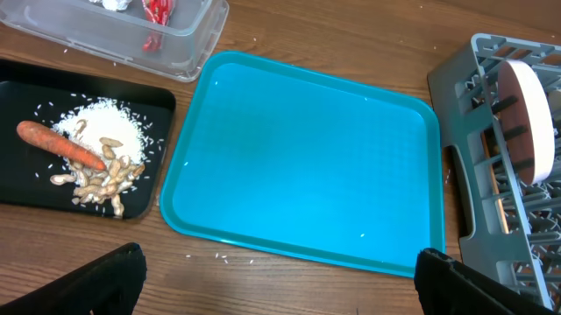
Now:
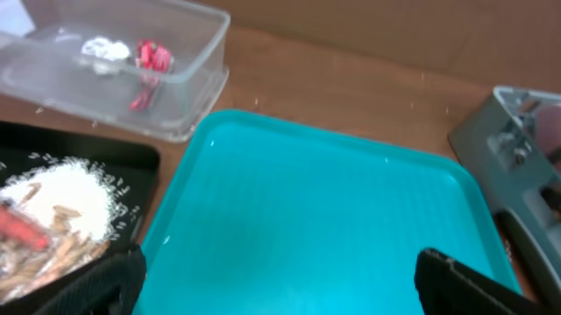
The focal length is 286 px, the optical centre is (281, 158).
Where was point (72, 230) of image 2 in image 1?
[117, 157]
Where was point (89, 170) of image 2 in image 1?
[119, 108]
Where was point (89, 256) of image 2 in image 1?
[132, 176]
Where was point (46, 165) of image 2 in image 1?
[85, 105]
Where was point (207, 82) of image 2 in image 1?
[209, 24]
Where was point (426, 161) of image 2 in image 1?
[400, 100]
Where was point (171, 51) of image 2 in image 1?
out of view
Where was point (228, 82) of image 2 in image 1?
[229, 18]
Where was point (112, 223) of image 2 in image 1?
[144, 152]
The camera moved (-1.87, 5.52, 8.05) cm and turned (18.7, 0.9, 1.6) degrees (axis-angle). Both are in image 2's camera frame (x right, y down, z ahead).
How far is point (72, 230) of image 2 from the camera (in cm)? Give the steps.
Same point in image 1: (117, 157)
Lens distortion: small
With the camera's turn undone = (117, 157) rotated by (-18.7, -0.9, -1.6) degrees = (103, 259)
Shift in x = 103 - 72 = 31 px
Pixels from centre = 103 - 281 = -178 px
Depth = (focal length * move right - pixels from centre * move ahead) / shift = (286 * (-1.87) - (-178) * 8.05) / 31 = (-534.82 - (-1432.9)) / 31 = 898.08 / 31 = 29.0 cm
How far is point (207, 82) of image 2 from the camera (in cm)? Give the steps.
Same point in image 1: (209, 24)
Lens distortion: small
With the camera's turn undone = (209, 24) rotated by (-18.7, -0.9, -1.6) degrees = (209, 127)
Shift in y = 127 - 82 = 45 px
Pixels from centre = 127 - 158 = -31 px
Depth = (focal length * move down - pixels from centre * move ahead) / shift = (286 * 5.52 - (-31) * 8.05) / 45 = (1578.72 - (-249.55)) / 45 = 1828.27 / 45 = 40.6 cm
